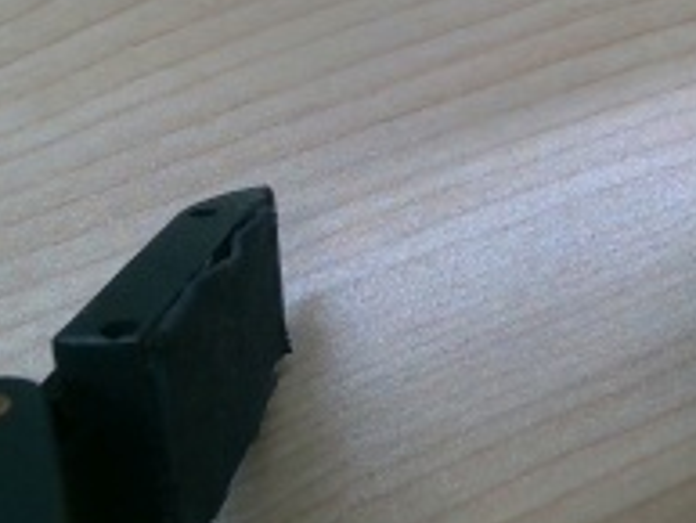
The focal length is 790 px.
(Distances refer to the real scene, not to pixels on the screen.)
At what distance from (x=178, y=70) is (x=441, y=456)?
7.6cm

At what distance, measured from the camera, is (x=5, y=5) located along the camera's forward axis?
0.144 m

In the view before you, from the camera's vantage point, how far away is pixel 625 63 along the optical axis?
12.2 centimetres

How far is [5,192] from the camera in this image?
0.416ft

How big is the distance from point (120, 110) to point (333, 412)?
0.202 feet

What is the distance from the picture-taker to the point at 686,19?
0.407 feet

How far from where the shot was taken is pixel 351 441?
0.339 ft

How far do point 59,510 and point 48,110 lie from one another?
0.301ft

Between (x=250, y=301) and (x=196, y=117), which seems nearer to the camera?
(x=250, y=301)

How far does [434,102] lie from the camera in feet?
0.406

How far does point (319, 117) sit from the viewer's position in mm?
125

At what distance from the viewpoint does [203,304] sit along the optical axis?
74mm

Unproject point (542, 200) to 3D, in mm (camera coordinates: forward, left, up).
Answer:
(114, -29, 9)

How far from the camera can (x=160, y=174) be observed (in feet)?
0.409

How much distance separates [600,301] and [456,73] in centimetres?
4.5

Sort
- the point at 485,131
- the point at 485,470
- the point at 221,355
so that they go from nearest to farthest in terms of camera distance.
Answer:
the point at 221,355
the point at 485,470
the point at 485,131

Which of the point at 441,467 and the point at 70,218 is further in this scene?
the point at 70,218

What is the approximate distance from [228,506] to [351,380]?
0.021 metres

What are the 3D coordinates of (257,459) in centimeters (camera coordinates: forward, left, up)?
(10.4, 1.1, -2.5)

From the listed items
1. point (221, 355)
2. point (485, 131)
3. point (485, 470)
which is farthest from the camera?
point (485, 131)

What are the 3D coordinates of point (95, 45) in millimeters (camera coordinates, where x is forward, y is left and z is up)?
(138, 42, 37)

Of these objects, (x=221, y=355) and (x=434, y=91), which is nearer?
(x=221, y=355)
